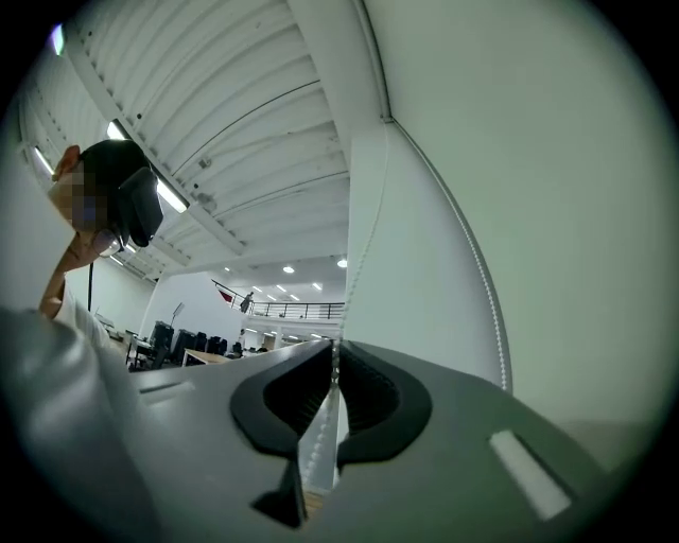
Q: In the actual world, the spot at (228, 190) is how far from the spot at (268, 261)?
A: 39.2 inches.
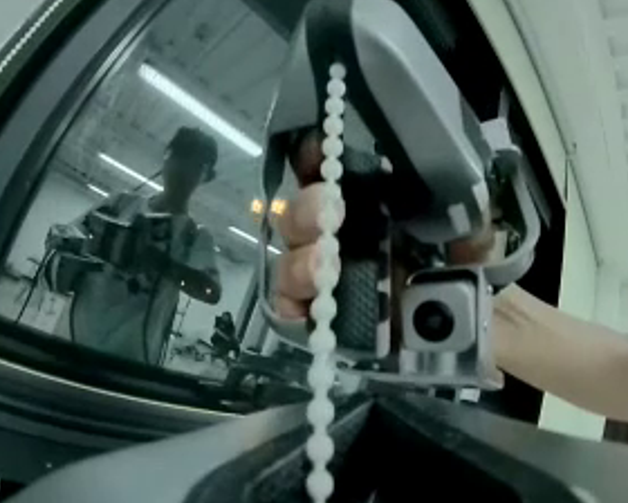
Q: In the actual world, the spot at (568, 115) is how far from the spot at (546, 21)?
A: 20.1 inches.
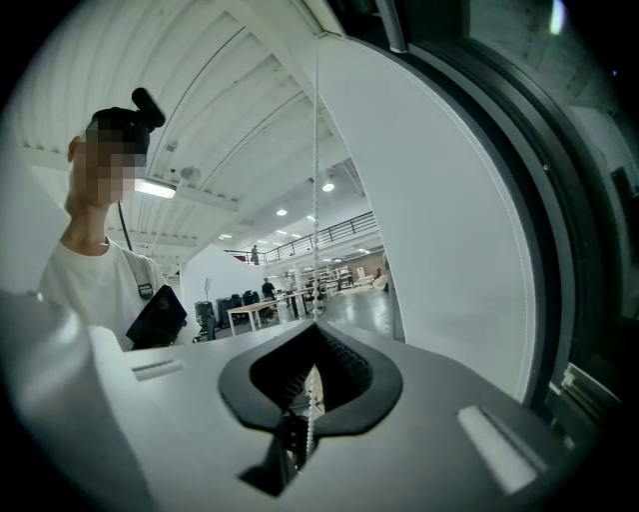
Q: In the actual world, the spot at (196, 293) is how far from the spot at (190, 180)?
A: 141.1 inches.
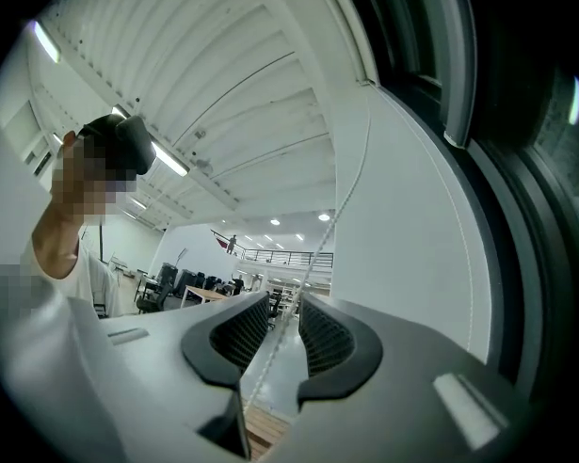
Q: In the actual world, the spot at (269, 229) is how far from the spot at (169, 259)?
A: 121.6 inches.
